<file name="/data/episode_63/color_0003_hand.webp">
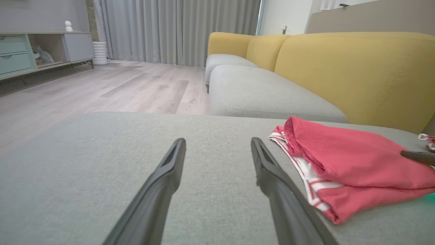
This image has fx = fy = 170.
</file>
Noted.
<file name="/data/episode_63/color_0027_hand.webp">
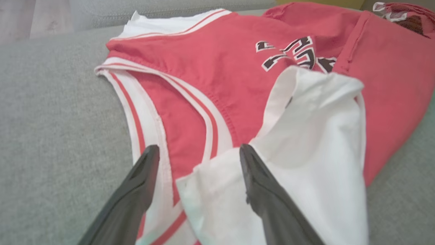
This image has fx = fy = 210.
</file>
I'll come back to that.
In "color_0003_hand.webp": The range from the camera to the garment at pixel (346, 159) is 0.239 metres.
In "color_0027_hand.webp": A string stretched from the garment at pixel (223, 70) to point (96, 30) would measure 0.180 metres.
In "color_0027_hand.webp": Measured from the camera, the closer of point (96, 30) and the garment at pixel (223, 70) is the garment at pixel (223, 70).
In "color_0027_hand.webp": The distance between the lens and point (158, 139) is 0.127 metres.
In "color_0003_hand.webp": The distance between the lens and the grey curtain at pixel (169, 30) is 3.110 metres.
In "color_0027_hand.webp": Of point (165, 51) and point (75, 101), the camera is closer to point (75, 101).
